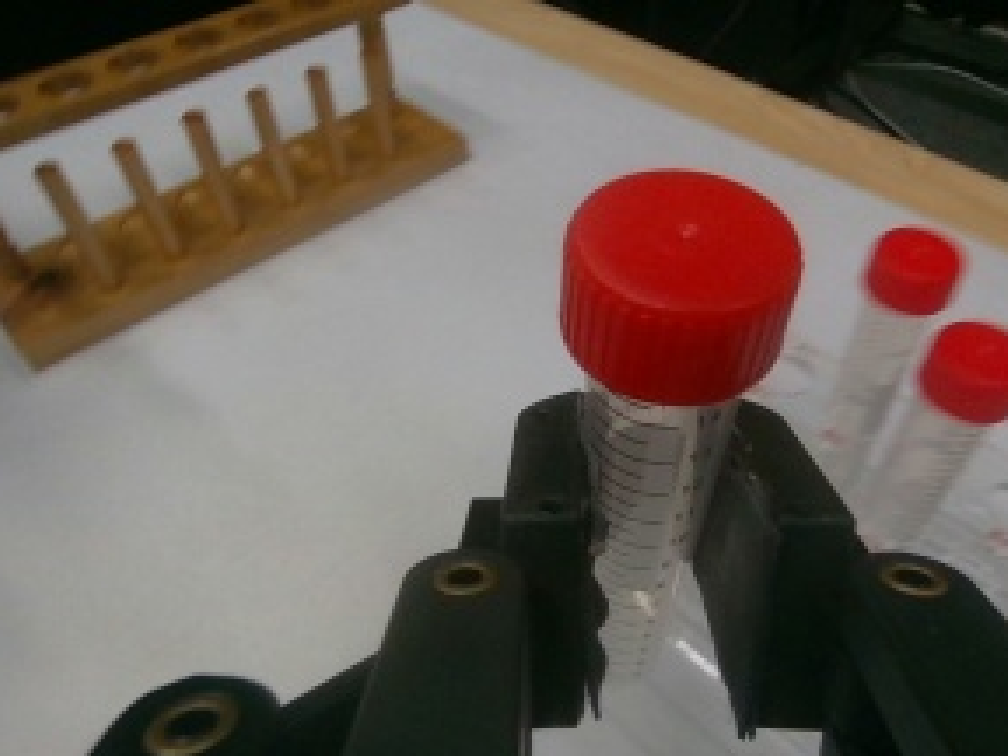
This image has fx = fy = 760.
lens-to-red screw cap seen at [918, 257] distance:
17.2 cm.
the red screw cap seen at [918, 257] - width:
1.9 cm.
